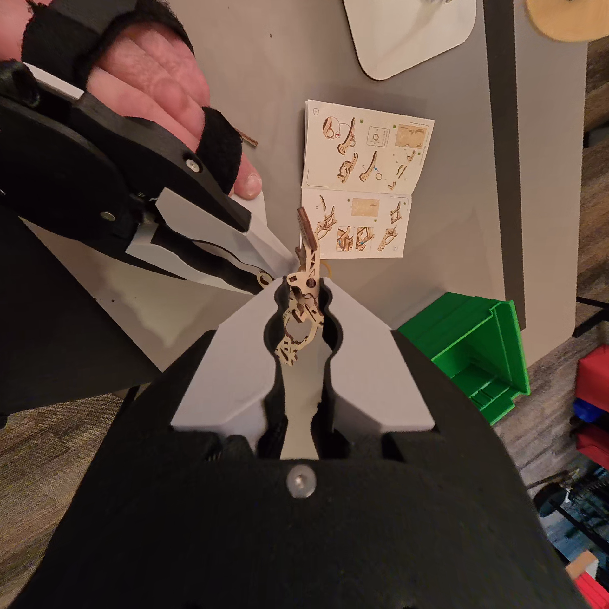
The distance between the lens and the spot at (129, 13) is 10 cm.
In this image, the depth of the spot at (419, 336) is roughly 39 cm.
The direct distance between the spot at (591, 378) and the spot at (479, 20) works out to 270 cm.
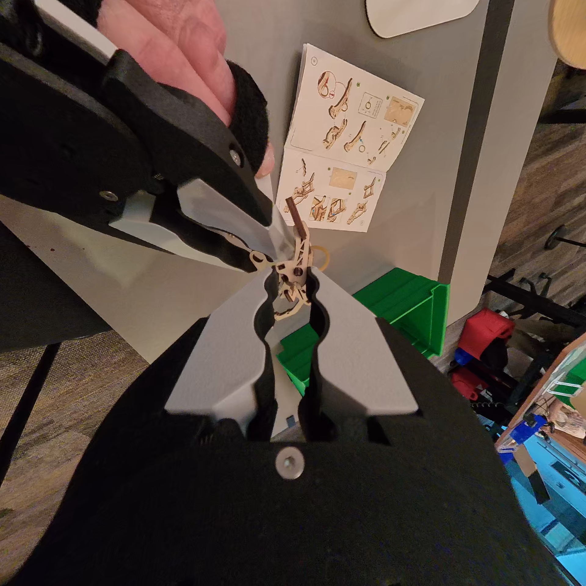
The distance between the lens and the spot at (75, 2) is 7 cm.
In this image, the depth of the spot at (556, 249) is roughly 247 cm.
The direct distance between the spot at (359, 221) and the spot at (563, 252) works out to 355 cm.
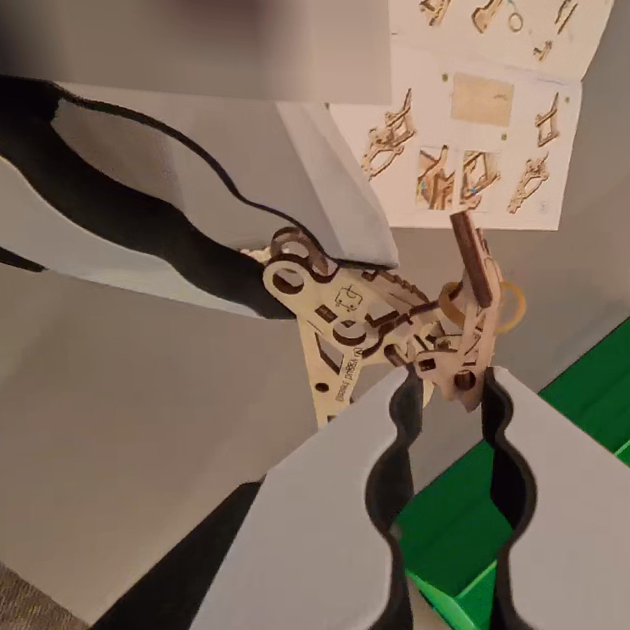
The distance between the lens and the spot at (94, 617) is 34 cm.
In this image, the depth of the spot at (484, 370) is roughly 13 cm.
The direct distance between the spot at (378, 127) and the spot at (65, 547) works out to 28 cm.
